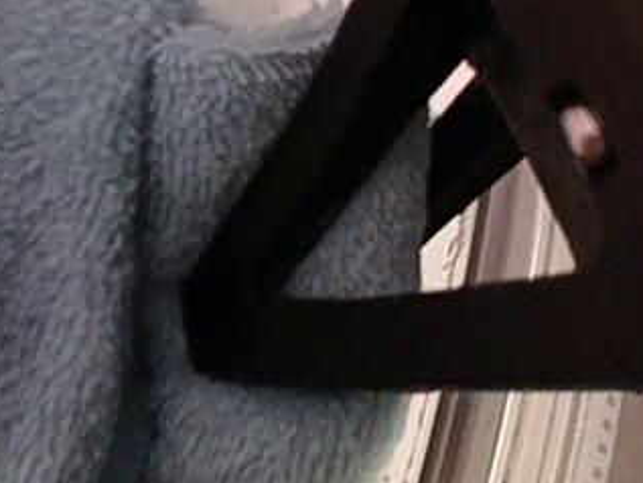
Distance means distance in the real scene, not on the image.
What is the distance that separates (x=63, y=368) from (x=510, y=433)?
0.555ft

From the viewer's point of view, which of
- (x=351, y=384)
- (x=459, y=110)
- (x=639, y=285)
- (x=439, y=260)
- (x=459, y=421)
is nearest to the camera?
(x=639, y=285)

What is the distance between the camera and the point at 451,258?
0.184m

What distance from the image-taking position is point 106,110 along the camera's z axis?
9.2cm

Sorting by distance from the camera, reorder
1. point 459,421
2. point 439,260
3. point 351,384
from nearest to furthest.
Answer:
1. point 351,384
2. point 439,260
3. point 459,421

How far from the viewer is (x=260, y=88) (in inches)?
3.64

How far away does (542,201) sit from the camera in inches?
9.16

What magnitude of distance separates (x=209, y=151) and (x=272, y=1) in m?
0.056

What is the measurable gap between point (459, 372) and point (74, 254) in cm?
5.2

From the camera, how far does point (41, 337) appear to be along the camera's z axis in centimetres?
8.4

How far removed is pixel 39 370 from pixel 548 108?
0.068m

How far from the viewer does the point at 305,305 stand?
8.3 cm

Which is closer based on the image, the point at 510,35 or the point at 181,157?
the point at 510,35

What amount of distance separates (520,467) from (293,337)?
169 mm

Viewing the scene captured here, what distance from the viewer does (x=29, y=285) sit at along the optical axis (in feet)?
0.277

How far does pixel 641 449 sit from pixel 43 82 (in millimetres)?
368

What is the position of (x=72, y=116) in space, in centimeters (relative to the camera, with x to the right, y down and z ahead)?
(-3.4, -1.7, 9.0)

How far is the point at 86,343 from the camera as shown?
0.086 meters

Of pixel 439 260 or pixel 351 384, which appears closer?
pixel 351 384

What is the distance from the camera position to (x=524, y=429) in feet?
0.735

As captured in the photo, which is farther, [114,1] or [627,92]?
[114,1]

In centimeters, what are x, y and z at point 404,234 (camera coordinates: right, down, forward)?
(1.1, -0.1, 9.4)

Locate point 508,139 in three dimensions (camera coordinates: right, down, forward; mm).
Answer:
(28, -15, 100)
